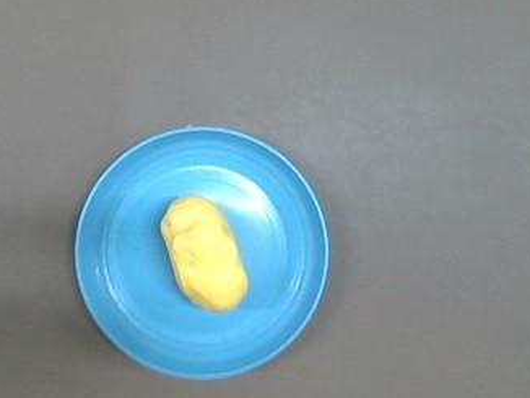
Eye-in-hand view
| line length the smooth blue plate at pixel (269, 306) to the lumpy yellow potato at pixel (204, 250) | 8.8 cm |
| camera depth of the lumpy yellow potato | 45.7 cm |
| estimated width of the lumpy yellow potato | 4.9 cm |
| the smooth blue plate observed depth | 51.1 cm |
